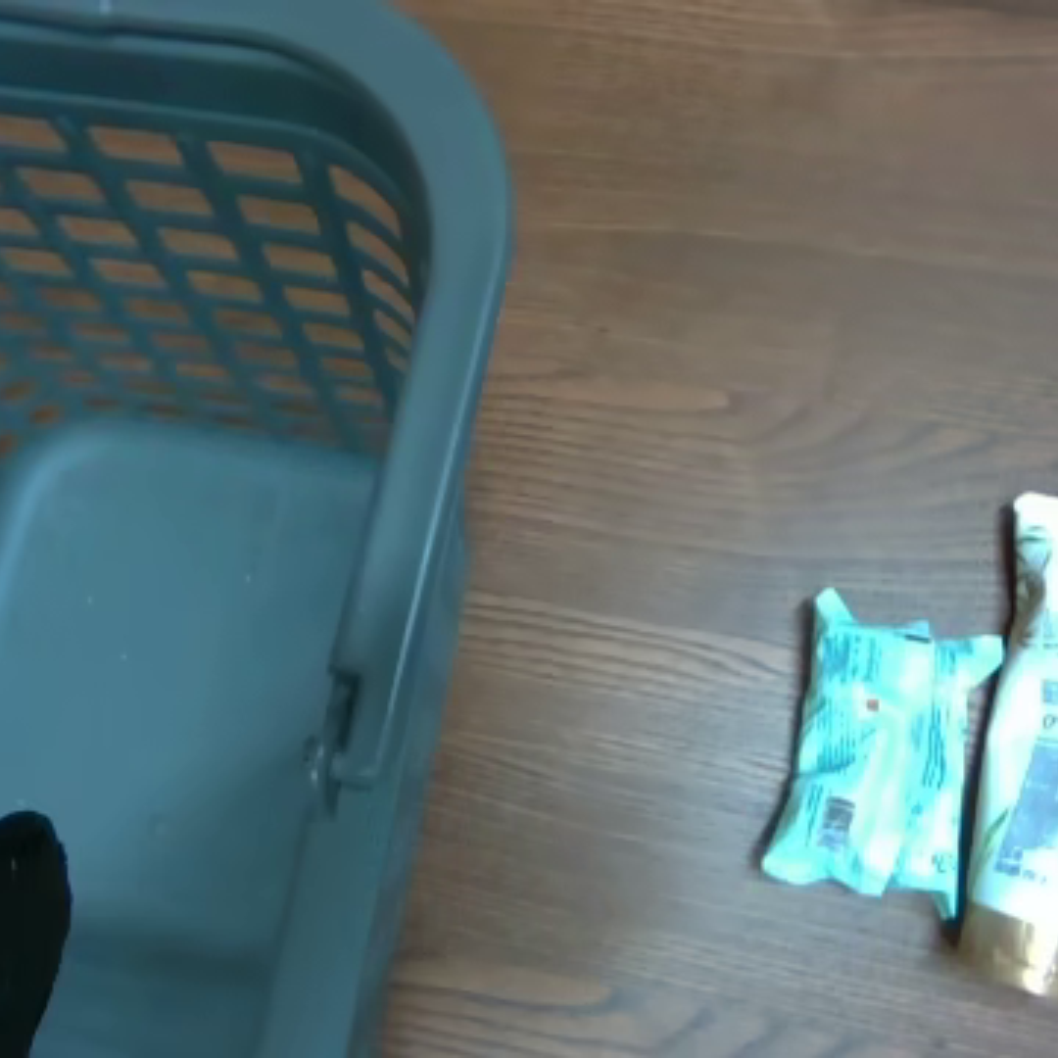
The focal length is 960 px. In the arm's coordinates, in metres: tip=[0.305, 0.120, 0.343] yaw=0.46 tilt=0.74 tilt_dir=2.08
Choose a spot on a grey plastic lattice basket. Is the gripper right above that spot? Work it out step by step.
Grey plastic lattice basket: at (60, 254)
Where the gripper would land: (585, 820)
Gap right in the image ~ -0.176 m
Gap up in the image ~ 0.181 m
Image right, in the arm's axes = (cos(yaw), sin(yaw)) = (cos(0.46), sin(0.46)) = (0.896, 0.444)
Image up, in the arm's axes = (-sin(yaw), cos(yaw)) = (-0.444, 0.896)
Move = gap right * image right + gap up * image up = -0.176 * (0.896, 0.444) + 0.181 * (-0.444, 0.896) = (-0.238, 0.084) m
Target = tip + move = (0.305, 0.120) + (-0.238, 0.084) = (0.067, 0.204) m
Length of the move = sqrt((-0.238)**2 + 0.084**2) = 0.252 m
Lined up (within 0.02 m)? 0.252 >= 0.02, so no
